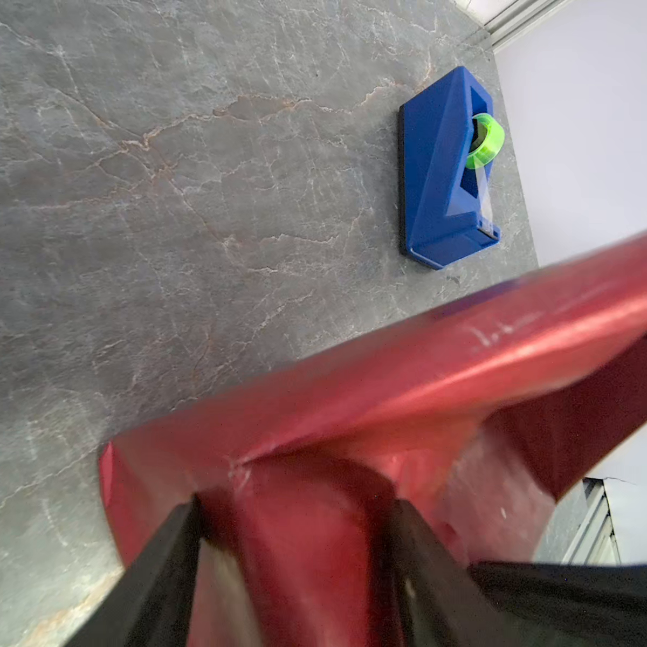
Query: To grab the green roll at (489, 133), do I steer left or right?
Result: Right
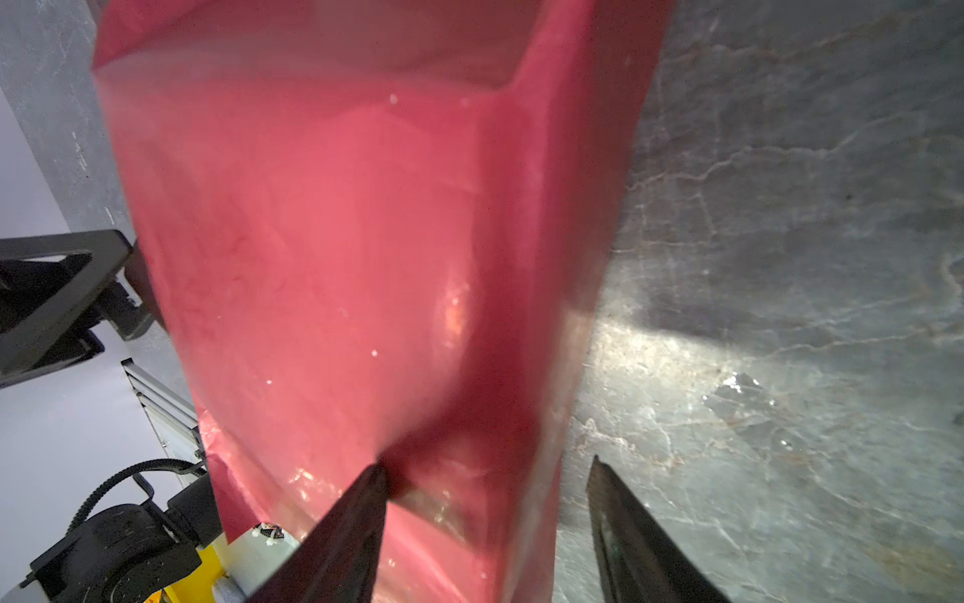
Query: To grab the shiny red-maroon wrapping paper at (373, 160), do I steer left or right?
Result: Left
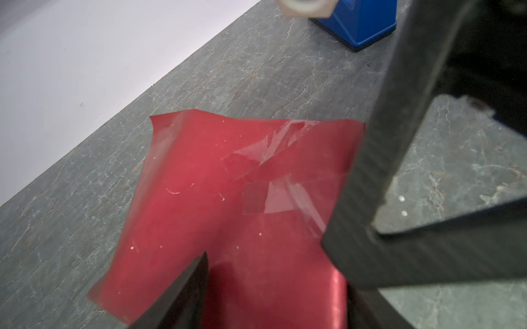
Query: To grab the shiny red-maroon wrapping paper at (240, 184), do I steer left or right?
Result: Left
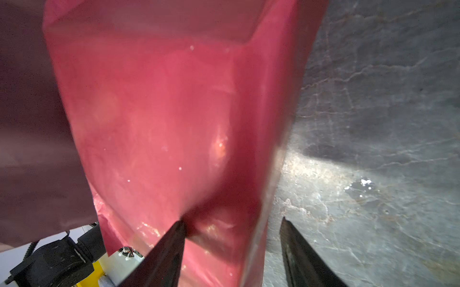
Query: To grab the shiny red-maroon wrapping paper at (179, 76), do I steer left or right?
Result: Left
